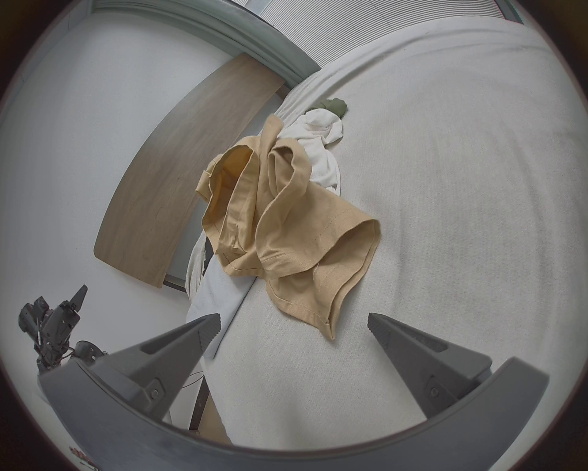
The camera is separated from the spot at pixel [279, 300] by 15.7 cm.
Comparing how far the spot at pixel [346, 324] and the spot at pixel [173, 131] are from the camera, the farther is the spot at pixel [173, 131].
From where the picture was taken, the spot at pixel [225, 107] is about 69.0 cm away.
distance from the spot at pixel [350, 144] to the spot at pixel [346, 324] is roughly 21.9 cm
Out of the spot at pixel [205, 160] and the spot at pixel [257, 284], closest to the camera is the spot at pixel [257, 284].
